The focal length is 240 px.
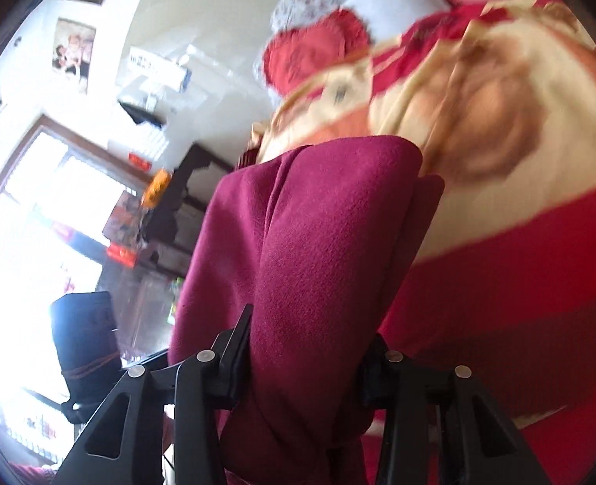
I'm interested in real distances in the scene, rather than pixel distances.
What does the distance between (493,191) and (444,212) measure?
0.044 metres

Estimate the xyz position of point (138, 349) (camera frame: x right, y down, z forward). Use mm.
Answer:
(-1578, 1036, 1808)

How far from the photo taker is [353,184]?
94 mm

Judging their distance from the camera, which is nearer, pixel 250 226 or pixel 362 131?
pixel 250 226

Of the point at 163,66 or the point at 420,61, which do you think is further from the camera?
the point at 163,66

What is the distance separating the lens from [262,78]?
83.0 centimetres

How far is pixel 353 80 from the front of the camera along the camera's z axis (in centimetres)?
33.9

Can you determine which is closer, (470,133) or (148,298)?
(470,133)

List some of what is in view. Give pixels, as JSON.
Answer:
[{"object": "bright window", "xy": [35, 229]}, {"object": "black bag", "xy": [86, 338]}]

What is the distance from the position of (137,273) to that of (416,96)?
8.364 ft

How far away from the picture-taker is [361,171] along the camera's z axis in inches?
3.76

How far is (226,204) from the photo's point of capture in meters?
0.195

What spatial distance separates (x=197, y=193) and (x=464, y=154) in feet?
8.209

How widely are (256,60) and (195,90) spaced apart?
2.305 ft

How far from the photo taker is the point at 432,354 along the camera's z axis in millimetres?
125

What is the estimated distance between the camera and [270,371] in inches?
3.20

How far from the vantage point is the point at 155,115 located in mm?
1436

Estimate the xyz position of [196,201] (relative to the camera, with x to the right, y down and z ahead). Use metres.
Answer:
(-1.088, -0.439, 2.392)
